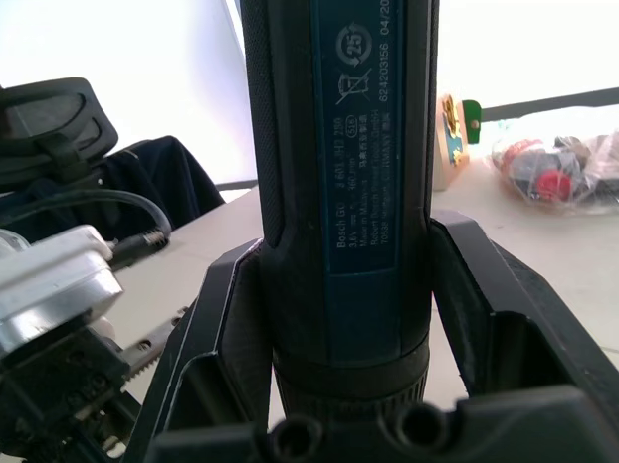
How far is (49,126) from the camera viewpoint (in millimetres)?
817

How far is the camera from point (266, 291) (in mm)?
83

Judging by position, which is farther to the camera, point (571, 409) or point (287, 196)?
point (287, 196)

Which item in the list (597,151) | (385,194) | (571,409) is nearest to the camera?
(571,409)

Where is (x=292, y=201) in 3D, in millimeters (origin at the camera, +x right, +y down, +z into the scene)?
(-3, -6, 71)

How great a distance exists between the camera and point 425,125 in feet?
0.226

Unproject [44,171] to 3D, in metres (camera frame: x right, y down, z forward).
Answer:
(-0.559, -0.127, 0.802)

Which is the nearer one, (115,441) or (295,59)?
(295,59)

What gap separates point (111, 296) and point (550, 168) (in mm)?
430

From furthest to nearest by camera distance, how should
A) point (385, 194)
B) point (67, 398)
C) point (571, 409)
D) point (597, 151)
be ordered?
point (597, 151) > point (67, 398) > point (385, 194) > point (571, 409)

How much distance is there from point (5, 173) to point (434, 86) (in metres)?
0.929

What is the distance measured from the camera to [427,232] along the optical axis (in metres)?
0.078

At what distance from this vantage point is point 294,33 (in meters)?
0.061

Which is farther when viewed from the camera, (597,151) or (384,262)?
(597,151)

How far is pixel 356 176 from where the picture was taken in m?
0.067

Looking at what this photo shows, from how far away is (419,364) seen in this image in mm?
88

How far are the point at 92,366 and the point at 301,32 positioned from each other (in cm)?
14.1

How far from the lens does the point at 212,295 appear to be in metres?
0.070

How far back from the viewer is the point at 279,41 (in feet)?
0.204

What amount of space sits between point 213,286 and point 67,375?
3.93 inches

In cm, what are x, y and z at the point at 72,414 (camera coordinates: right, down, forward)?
(-8.1, 6.3, 13.1)

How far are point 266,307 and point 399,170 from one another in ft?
0.134

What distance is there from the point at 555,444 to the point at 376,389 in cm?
4.5
